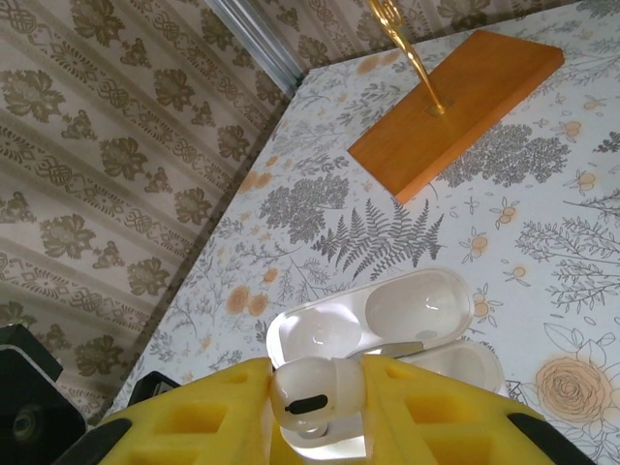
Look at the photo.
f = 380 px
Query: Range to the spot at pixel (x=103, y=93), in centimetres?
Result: About 55.2 centimetres.
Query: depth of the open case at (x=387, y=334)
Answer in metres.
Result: About 0.105 metres.
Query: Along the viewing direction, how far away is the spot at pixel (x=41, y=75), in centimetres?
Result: About 50.0 centimetres.
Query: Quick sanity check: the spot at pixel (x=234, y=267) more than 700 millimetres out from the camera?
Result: No.
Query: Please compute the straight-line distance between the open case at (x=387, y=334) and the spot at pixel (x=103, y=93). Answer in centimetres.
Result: About 60.2 centimetres.
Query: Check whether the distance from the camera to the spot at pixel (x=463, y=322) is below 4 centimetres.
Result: No.
